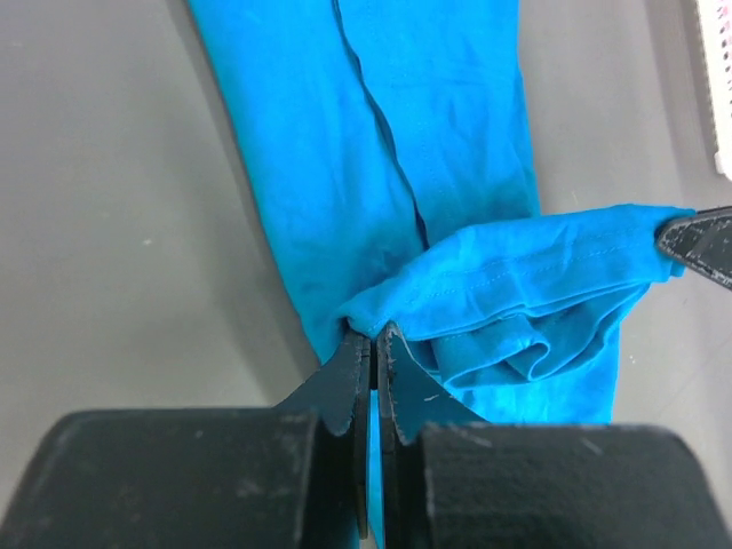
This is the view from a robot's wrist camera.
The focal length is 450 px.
the spot at x=530, y=279 camera distance: 16.5 cm
the spot at x=536, y=36 camera distance: 25.7 cm
the spot at x=268, y=230 camera distance: 17.3 cm
